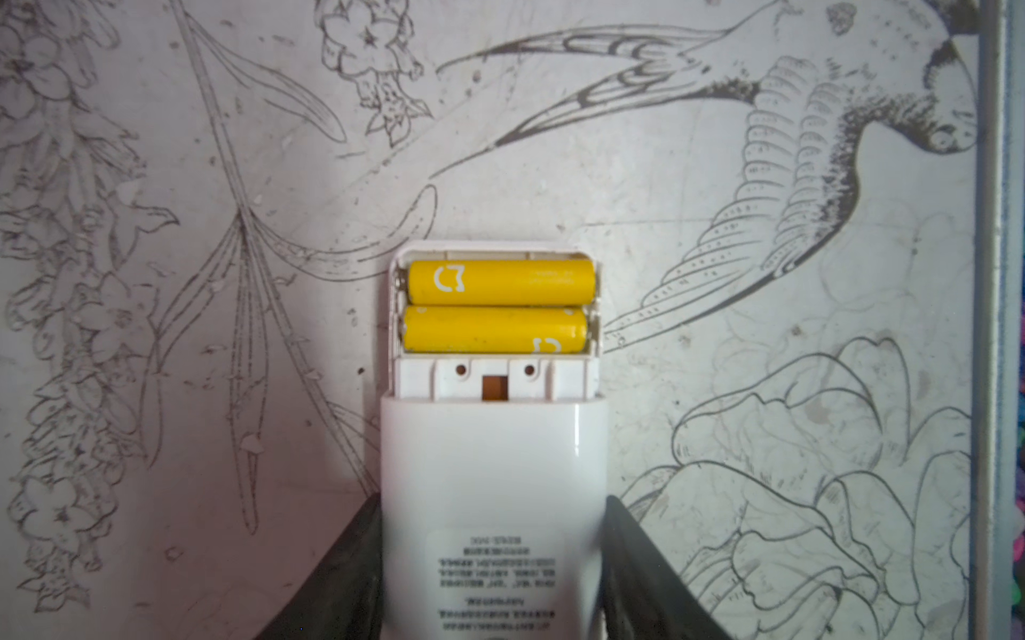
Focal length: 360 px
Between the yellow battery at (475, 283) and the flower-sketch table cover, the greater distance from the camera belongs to the flower-sketch table cover.
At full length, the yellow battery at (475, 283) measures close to 4.2 centimetres.
